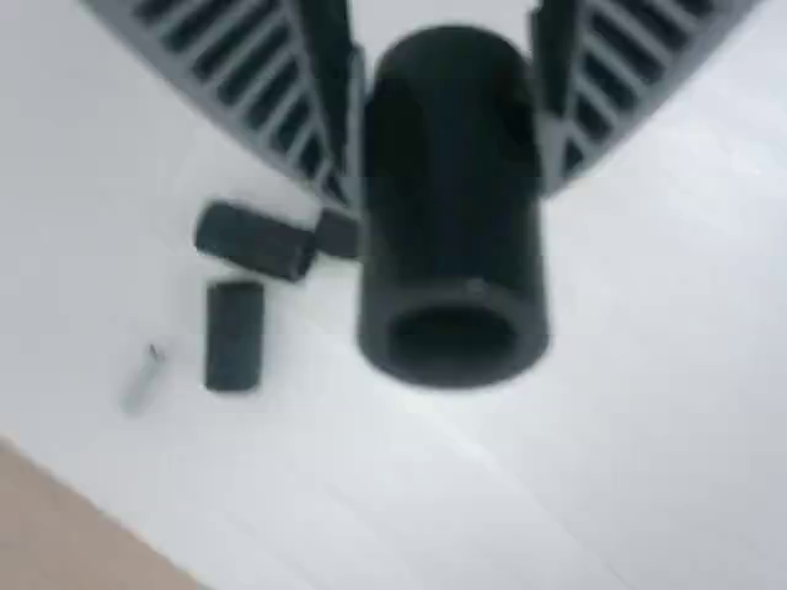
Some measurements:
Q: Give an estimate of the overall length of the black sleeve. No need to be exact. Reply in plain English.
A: around 78 millimetres
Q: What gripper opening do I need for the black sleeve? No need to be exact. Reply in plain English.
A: That'd be about 36 millimetres.
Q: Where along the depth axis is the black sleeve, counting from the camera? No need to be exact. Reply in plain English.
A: Its depth is about 103 millimetres.
